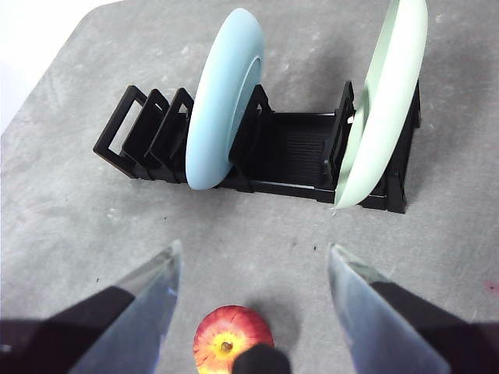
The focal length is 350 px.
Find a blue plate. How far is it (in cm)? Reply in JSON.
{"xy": [222, 117], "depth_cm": 31.5}
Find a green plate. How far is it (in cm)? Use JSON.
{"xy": [386, 102], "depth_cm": 22.9}
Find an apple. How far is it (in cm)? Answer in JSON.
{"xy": [227, 339], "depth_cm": 31.2}
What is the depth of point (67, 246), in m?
0.524
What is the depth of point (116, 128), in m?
0.501
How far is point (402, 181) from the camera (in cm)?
32.6
